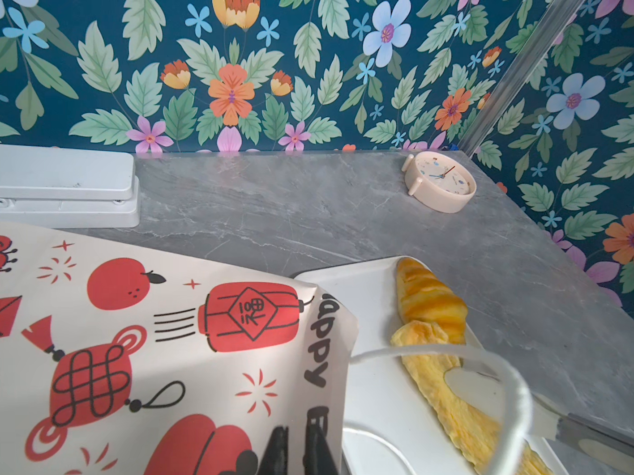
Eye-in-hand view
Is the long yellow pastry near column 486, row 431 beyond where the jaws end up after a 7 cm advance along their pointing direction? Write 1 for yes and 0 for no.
1
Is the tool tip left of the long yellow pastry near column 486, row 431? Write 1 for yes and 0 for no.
1
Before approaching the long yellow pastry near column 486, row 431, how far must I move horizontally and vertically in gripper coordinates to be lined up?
17.7 cm to the right / 16.2 cm down
